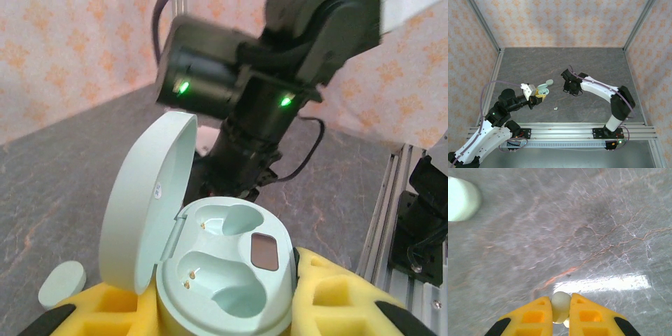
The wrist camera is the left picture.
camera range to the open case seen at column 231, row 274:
8.1 cm
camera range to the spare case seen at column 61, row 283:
33.4 cm
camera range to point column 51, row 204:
46.1 cm
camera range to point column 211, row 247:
8.7 cm
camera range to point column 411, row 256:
42.4 cm
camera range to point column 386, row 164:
62.4 cm
